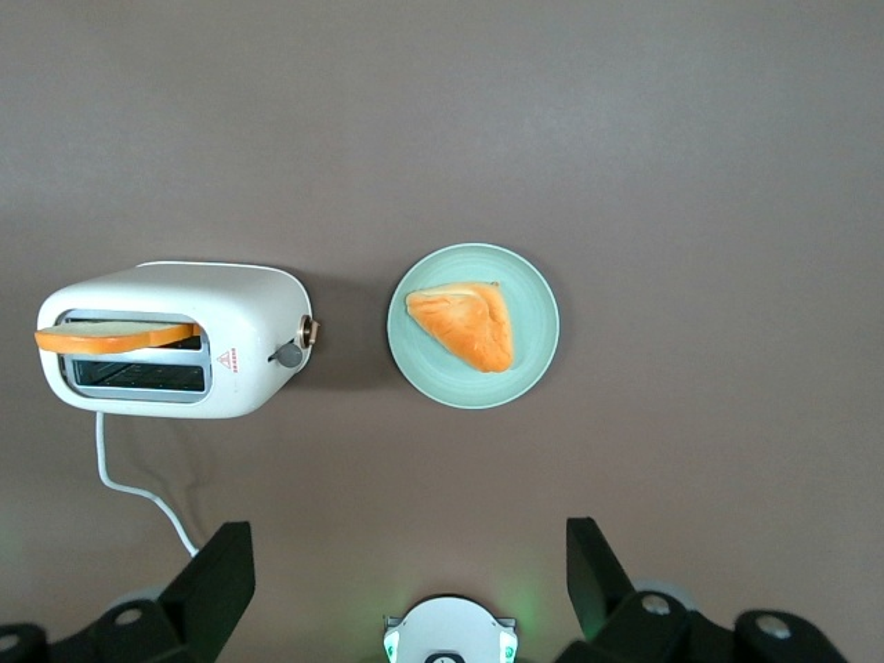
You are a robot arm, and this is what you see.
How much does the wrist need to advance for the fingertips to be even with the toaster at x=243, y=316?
34.0 centimetres.

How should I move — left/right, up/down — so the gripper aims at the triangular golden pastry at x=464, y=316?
2.6 centimetres right and 1.4 centimetres up should do it.

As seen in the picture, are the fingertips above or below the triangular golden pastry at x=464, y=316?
The fingertips appear below the triangular golden pastry at x=464, y=316 in the picture.

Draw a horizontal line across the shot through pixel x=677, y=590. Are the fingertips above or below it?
In the shot, the fingertips are above pixel x=677, y=590.

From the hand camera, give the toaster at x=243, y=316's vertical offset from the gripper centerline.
A correction of 2.4 centimetres up.

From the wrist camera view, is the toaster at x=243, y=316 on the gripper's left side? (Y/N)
Y

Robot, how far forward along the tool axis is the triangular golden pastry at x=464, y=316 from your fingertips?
44.3 centimetres along the approach axis.

